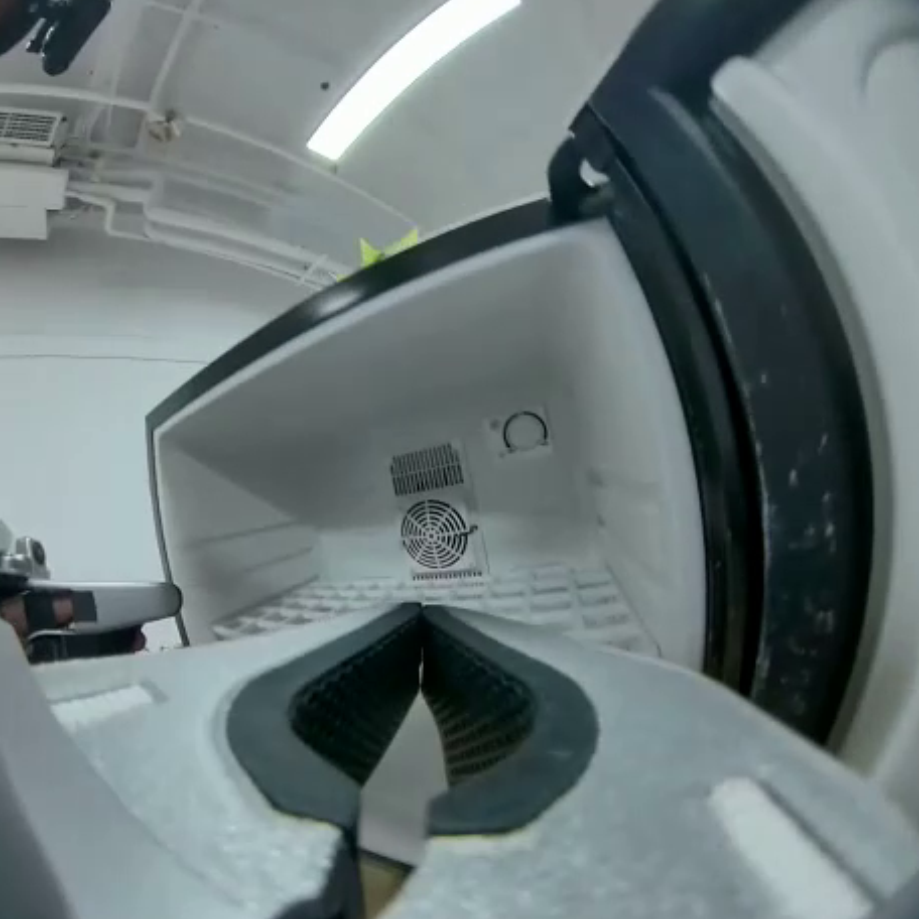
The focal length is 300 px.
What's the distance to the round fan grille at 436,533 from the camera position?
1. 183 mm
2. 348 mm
2
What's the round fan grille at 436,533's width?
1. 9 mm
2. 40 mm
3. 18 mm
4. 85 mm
4
